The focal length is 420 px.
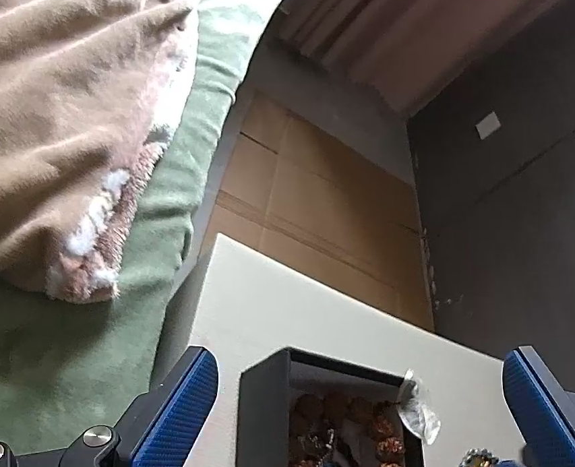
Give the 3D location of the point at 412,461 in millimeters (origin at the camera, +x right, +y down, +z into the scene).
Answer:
(75, 147, 229)

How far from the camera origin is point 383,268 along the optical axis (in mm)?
1128

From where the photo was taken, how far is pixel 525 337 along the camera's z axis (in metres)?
0.826

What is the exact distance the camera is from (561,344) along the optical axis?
0.731 metres

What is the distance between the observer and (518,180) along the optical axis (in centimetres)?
104.1

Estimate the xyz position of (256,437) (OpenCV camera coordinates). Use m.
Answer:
(-0.020, 0.111, 0.210)

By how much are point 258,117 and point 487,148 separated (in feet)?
2.396

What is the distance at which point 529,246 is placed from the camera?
0.920 metres

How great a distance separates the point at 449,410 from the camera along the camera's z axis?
34.1cm

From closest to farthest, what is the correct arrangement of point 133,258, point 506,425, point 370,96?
point 133,258, point 506,425, point 370,96

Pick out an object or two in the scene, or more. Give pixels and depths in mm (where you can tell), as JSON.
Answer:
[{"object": "brown bead bracelet", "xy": [381, 450]}, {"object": "tan blanket", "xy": [4, 38]}, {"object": "cream table", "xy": [286, 308], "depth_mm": 311}, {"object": "black box", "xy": [257, 443], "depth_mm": 208}, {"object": "small clear bag", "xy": [418, 408]}]

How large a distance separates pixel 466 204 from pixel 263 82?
0.758 metres

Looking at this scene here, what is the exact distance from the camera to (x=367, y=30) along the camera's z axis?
137.2 cm

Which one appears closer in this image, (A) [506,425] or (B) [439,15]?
(A) [506,425]

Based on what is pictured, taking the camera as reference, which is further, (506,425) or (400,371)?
(506,425)

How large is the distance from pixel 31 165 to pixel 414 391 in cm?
27.3

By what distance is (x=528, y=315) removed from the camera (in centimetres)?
84.5

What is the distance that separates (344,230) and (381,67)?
2.523 ft
